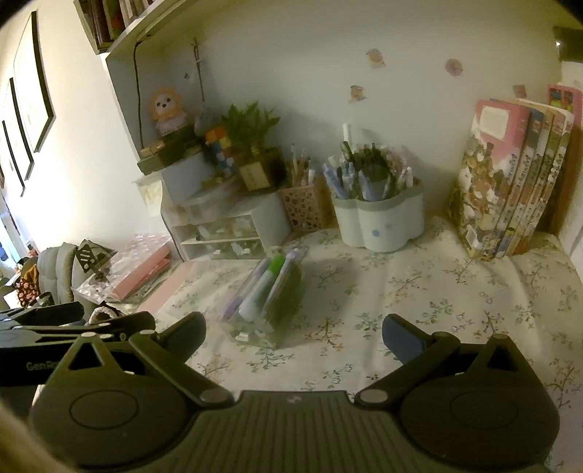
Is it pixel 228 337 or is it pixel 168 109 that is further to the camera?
pixel 168 109

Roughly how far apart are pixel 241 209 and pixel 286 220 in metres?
0.105

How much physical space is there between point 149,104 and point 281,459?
620 mm

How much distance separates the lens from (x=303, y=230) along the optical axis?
21.62 inches

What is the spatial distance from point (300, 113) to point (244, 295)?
35.1cm

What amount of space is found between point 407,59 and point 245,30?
0.312 m

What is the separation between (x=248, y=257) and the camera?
509 millimetres

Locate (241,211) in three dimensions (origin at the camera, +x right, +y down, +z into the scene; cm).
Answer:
(-9.1, -7.3, 47.2)

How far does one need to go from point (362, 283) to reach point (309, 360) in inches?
5.43

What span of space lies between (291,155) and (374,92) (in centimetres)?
20.6

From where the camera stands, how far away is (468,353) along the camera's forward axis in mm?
69

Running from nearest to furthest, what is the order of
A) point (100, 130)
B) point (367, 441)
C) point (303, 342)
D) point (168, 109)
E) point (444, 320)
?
point (367, 441) < point (444, 320) < point (303, 342) < point (168, 109) < point (100, 130)

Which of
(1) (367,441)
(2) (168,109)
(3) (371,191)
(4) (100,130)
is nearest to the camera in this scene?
(1) (367,441)

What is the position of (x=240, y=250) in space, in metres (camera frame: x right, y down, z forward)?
(-0.100, -0.004, 0.508)

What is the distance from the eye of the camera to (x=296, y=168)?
19.51 inches

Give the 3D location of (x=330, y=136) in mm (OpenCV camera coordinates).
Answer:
(70, -219, 475)

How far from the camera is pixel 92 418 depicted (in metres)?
0.037

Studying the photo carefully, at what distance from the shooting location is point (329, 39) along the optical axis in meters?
0.365

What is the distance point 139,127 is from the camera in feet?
1.469

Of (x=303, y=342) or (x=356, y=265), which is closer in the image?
(x=303, y=342)

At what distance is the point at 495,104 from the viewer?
26.5 cm

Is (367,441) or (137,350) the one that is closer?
(367,441)

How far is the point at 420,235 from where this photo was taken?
1.364 feet
